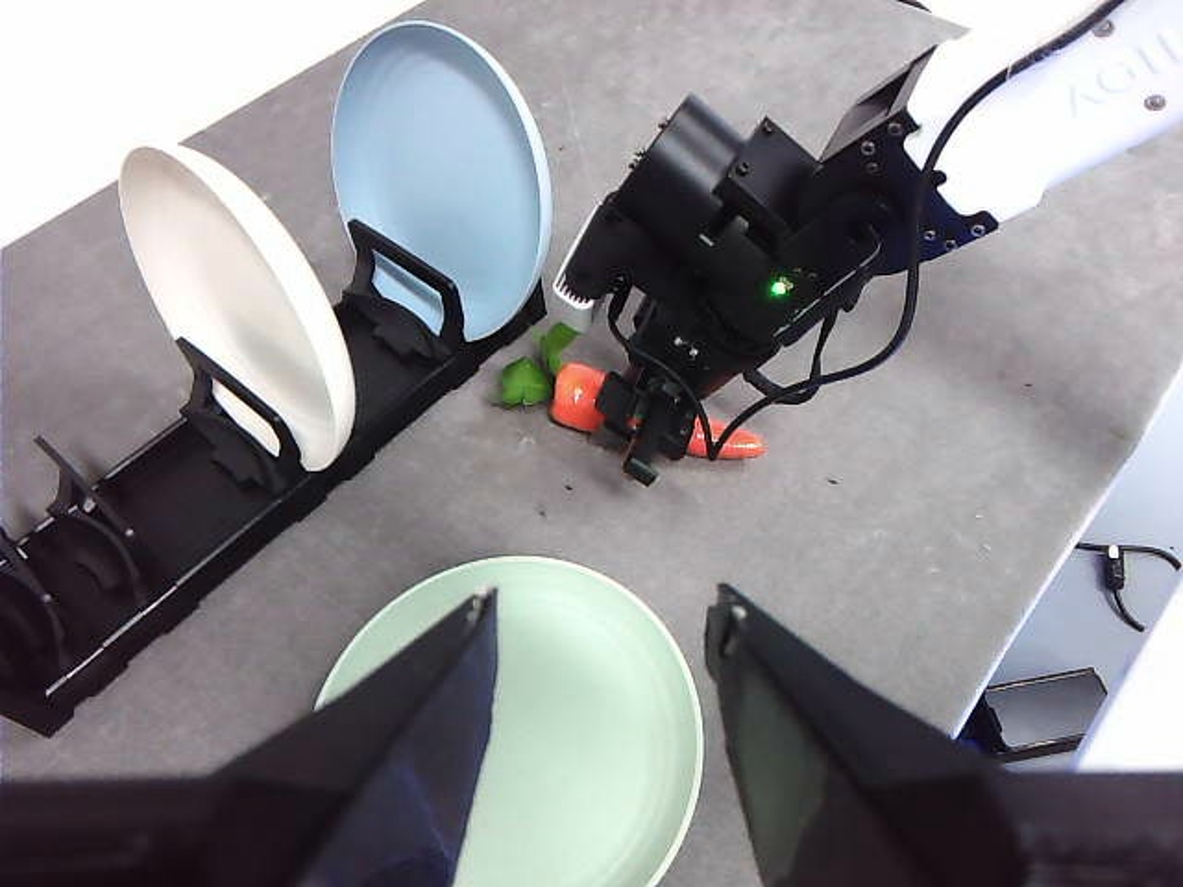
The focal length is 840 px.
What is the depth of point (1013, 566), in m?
0.49
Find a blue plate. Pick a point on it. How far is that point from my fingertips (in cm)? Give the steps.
Where the fingertips would meet: at (604, 614), depth ~ 13.3 cm
Blue plate: at (446, 176), depth ~ 55.8 cm
Forward = object depth - fingertip depth = 55.8 - 13.3 = 42.5 cm
Right of the fingertips ~ -10.5 cm
Down from the fingertips ~ -20.5 cm
Distance = sqrt(forward**2 + right**2 + down**2) = sqrt(42.5**2 + (-10.5)**2 + (-20.5)**2) = 48.3 cm
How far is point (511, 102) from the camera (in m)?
0.49
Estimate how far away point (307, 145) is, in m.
0.75
